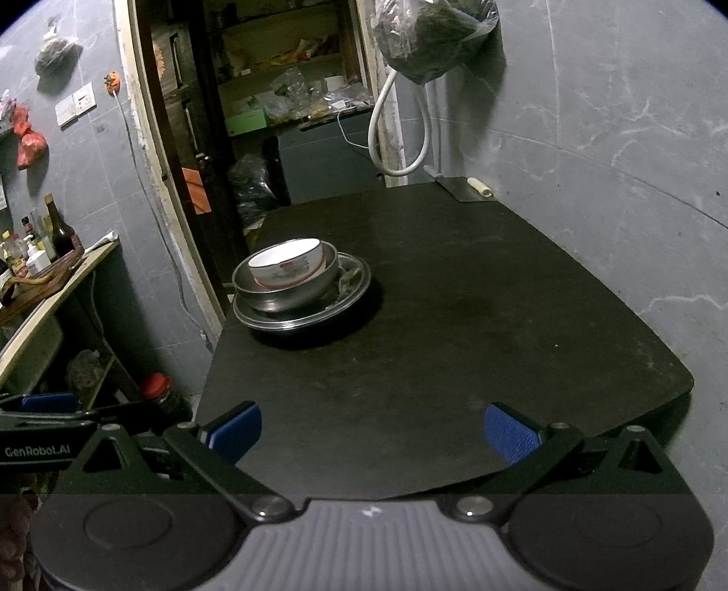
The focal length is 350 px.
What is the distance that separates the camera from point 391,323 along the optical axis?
1.226ft

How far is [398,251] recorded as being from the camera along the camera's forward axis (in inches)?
20.27

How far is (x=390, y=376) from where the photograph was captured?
12.22 inches

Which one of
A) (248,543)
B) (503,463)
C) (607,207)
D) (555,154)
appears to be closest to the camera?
(248,543)

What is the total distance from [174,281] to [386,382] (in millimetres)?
1060

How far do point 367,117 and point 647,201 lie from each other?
120.3 cm

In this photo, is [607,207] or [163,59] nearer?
[607,207]

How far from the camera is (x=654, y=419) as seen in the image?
0.216 m

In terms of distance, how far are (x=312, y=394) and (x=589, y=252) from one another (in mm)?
394

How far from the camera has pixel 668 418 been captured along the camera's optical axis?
0.219 metres

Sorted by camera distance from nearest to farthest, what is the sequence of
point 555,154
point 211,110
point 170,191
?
point 555,154 < point 170,191 < point 211,110

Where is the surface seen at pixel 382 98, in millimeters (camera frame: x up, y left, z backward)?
(507, -45, -800)

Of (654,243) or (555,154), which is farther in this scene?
(555,154)

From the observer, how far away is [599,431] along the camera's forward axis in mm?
214

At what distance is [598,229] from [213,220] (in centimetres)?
179.9

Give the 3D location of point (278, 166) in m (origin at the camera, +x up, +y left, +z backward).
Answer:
(0.741, 0.489, -1.875)

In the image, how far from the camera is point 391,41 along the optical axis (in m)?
0.549

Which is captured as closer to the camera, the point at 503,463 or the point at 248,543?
the point at 248,543

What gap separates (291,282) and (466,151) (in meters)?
0.584

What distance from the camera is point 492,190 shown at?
0.666 metres

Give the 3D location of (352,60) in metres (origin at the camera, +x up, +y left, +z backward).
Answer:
(1.408, 0.080, -1.751)

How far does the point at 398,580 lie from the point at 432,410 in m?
0.246

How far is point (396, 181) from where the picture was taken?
1.054 m
